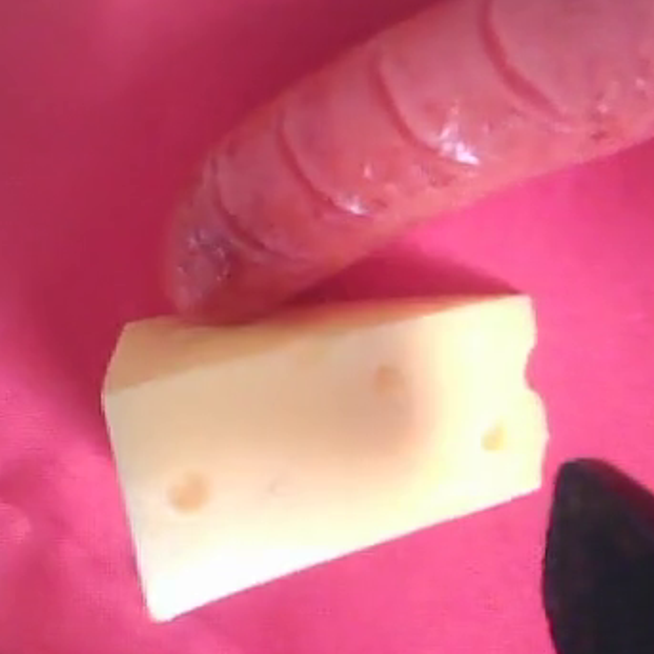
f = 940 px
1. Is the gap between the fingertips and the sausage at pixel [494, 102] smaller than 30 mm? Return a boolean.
false
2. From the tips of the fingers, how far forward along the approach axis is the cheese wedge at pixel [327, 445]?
Approx. 1.7 cm.
